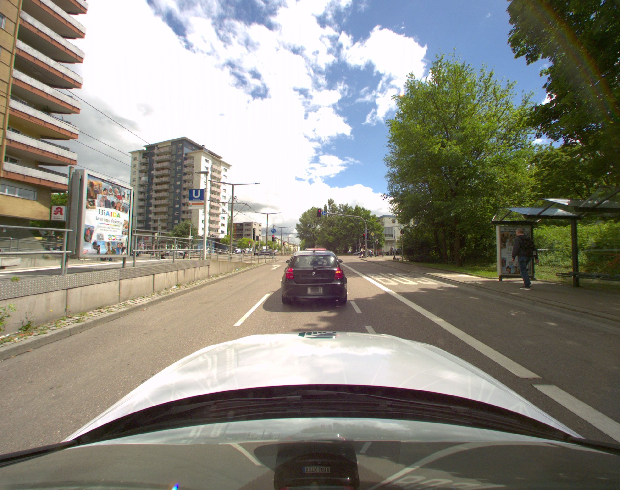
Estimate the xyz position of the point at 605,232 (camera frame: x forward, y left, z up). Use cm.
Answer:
(1191, -1492, 55)

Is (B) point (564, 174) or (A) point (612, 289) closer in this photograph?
(A) point (612, 289)

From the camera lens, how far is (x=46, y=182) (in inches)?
878

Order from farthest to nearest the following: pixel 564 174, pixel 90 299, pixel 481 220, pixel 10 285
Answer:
pixel 564 174 > pixel 481 220 > pixel 90 299 > pixel 10 285

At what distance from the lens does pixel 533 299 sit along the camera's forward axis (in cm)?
591

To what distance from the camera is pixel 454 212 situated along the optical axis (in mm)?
12532

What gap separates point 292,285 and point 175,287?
4.92 metres

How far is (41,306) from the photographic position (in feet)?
13.6

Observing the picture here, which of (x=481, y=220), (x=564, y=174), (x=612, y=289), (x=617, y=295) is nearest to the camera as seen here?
(x=617, y=295)

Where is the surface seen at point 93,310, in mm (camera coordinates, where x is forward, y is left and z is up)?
(5078, 4828, -1451)

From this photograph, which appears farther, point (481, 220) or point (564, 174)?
point (564, 174)

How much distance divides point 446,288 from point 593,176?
23.4 feet

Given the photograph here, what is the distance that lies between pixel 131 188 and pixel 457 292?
9.99 meters

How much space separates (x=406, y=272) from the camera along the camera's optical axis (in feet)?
43.6

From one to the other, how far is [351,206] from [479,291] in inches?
2665

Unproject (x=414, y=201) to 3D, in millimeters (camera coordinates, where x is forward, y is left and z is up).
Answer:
(14284, -6183, 2584)

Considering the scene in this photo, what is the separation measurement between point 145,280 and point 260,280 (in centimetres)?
454

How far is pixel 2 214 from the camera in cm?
1983

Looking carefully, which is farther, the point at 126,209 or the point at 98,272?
the point at 126,209

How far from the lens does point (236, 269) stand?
14.3 m

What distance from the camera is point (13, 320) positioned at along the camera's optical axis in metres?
3.70

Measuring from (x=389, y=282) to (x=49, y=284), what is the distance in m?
9.63

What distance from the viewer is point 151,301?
6.18 m
